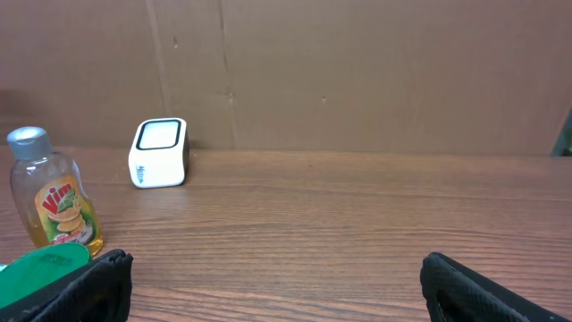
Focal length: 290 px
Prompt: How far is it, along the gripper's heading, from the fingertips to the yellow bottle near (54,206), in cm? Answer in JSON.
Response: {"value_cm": 18.4}

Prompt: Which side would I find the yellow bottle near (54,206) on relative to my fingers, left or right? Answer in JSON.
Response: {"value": "left"}

